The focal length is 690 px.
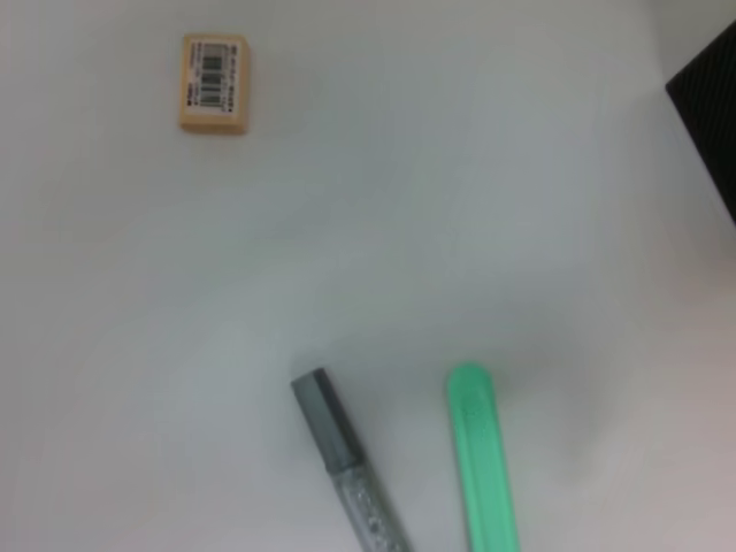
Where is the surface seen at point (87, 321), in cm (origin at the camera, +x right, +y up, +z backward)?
(-9.8, -1.5, -23.8)

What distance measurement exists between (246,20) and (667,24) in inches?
6.04

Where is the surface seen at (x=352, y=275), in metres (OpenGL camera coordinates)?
(-0.008, 0.001, -0.242)

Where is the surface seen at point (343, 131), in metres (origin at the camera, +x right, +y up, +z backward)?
(-0.012, 0.052, -0.249)

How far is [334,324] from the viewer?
0.24 meters

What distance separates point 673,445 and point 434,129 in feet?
0.45

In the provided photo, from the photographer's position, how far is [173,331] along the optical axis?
238 mm

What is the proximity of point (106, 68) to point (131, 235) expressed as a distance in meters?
0.06

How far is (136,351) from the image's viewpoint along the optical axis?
0.24m

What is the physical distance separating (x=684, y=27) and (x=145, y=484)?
249 millimetres

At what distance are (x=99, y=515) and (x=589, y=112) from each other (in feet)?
0.71

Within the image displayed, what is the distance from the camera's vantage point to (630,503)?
23.5 cm

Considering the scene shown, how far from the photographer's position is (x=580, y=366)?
24.0 cm

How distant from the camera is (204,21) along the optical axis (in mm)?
253

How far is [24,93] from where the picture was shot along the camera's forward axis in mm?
249

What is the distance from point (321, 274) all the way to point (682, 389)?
0.426 ft

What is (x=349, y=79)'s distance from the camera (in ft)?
0.83

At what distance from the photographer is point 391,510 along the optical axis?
0.23m
